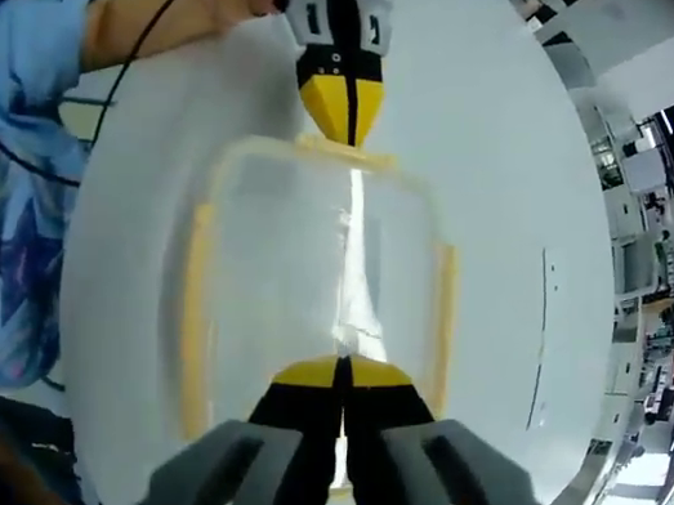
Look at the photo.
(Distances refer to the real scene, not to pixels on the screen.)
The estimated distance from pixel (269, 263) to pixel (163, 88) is 19.6 centimetres.
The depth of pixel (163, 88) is 17.9 centimetres.
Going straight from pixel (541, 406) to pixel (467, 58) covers 62.6 centimetres.
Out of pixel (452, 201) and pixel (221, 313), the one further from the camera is pixel (452, 201).
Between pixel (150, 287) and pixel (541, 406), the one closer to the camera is pixel (150, 287).
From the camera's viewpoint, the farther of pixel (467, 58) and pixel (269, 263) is pixel (467, 58).
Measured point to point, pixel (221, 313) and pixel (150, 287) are 5.8 centimetres apart.
